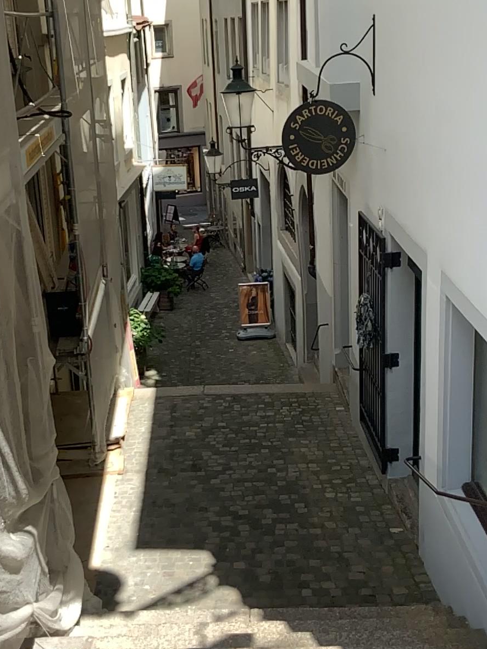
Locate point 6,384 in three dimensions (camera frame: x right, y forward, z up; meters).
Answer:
(-1.12, 4.16, -0.29)

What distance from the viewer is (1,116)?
174 inches

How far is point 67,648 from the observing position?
4.35 m

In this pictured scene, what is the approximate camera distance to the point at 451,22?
14.5 ft

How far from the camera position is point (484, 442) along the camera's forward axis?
448 cm

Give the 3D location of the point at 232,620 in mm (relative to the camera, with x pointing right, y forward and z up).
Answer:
(-59, 4863, -1607)

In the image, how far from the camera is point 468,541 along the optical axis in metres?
4.82

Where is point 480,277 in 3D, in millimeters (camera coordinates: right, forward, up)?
(1162, 4315, 231)

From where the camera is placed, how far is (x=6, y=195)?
4438 millimetres

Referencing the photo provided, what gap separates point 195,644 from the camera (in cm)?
436

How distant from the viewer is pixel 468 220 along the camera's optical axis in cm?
443

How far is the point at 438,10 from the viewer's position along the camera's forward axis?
464 centimetres
